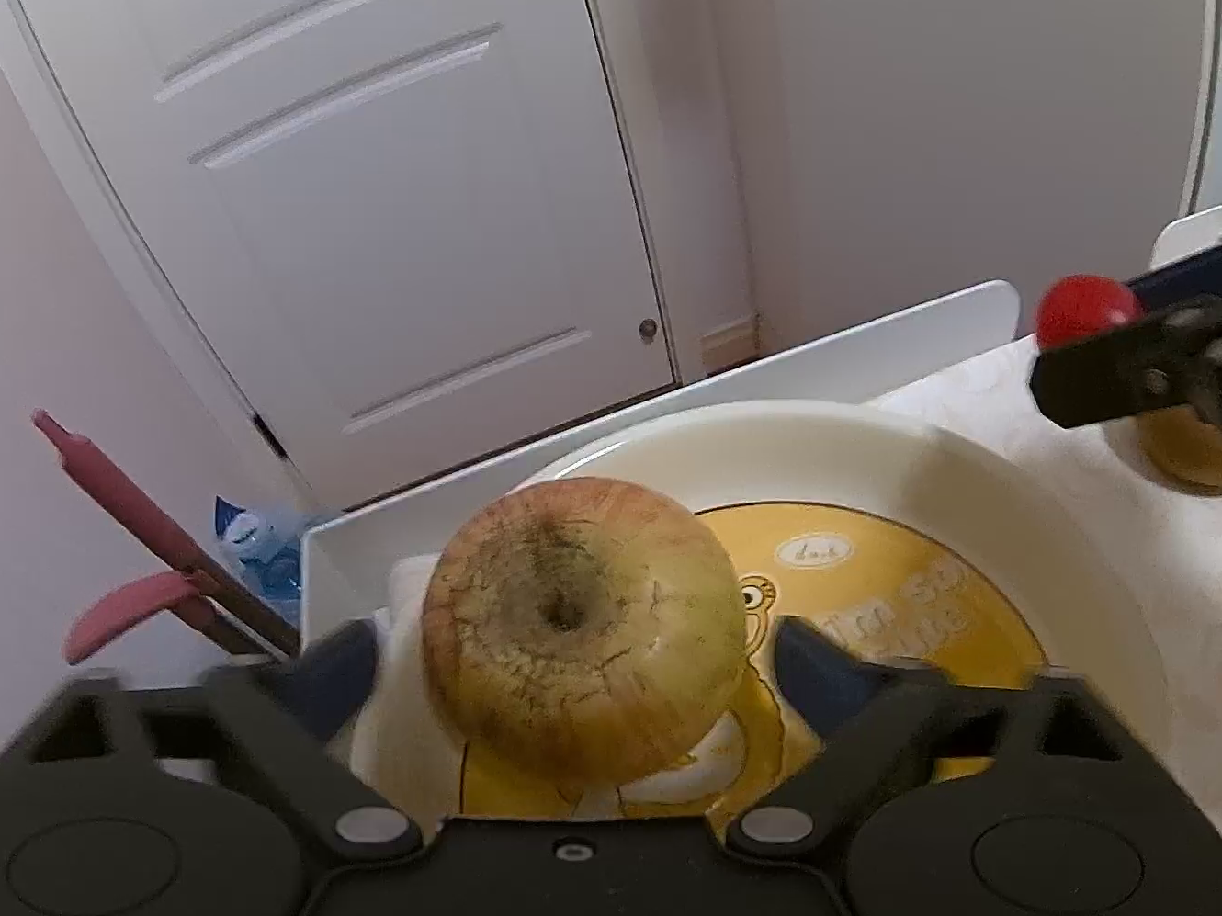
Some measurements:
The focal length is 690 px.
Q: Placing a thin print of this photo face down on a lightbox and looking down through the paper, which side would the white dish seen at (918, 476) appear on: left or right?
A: left
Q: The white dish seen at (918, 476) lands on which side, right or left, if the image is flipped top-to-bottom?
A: right
